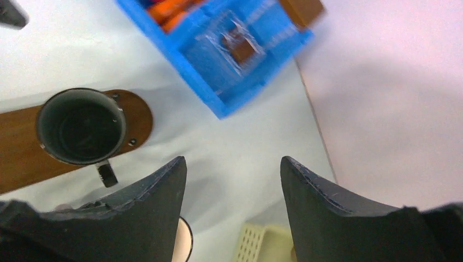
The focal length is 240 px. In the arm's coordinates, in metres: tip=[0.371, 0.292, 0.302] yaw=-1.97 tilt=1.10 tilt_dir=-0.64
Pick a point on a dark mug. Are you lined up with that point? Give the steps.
Dark mug: pixel (81, 124)
Going straight down, the gripper lands at: (161, 166)
Offset right in the image ≈ -0.121 m
Offset up in the image ≈ 0.058 m
Image right, in the arm's axes = (cos(yaw), sin(yaw)) = (cos(-1.97), sin(-1.97)) = (-0.389, -0.921)
Image up, in the arm's axes = (-sin(yaw), cos(yaw)) = (0.921, -0.389)
Move = offset right × image right + offset up × image up = -0.121 × (-0.389, -0.921) + 0.058 × (0.921, -0.389) = (0.100, 0.089) m
New position = tip + move = (0.371, 0.292) + (0.100, 0.089) = (0.471, 0.381) m
Length of the move = √(0.100² + 0.089²) = 0.134 m
Lined up (within 0.02 m)? 0.134 ≥ 0.02, so no
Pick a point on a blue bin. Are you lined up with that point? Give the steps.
Blue bin: pixel (225, 83)
Going straight down, the gripper lands at: (161, 166)
Offset right in the image ≈ 0.119 m
Offset up in the image ≈ 0.171 m
Image right, in the arm's axes = (cos(yaw), sin(yaw)) = (cos(-1.97), sin(-1.97)) = (-0.389, -0.921)
Image up, in the arm's axes = (-sin(yaw), cos(yaw)) = (0.921, -0.389)
Move = offset right × image right + offset up × image up = 0.119 × (-0.389, -0.921) + 0.171 × (0.921, -0.389) = (0.111, -0.176) m
New position = tip + move = (0.371, 0.292) + (0.111, -0.176) = (0.482, 0.116) m
Length of the move = √(0.111² + (-0.176)²) = 0.208 m
Lined up (within 0.02 m)? 0.208 ≥ 0.02, so no
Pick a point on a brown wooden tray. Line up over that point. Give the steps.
Brown wooden tray: pixel (29, 166)
Going straight down, the gripper lands at: (161, 166)
Offset right in the image ≈ -0.175 m
Offset up in the image ≈ -0.003 m
Image right, in the arm's axes = (cos(yaw), sin(yaw)) = (cos(-1.97), sin(-1.97)) = (-0.389, -0.921)
Image up, in the arm's axes = (-sin(yaw), cos(yaw)) = (0.921, -0.389)
Move = offset right × image right + offset up × image up = -0.175 × (-0.389, -0.921) + (-0.003) × (0.921, -0.389) = (0.065, 0.162) m
New position = tip + move = (0.371, 0.292) + (0.065, 0.162) = (0.436, 0.454) m
Length of the move = √(0.065² + 0.162²) = 0.175 m
Lined up to begin with (within 0.02 m)? 0.175 ≥ 0.02, so no
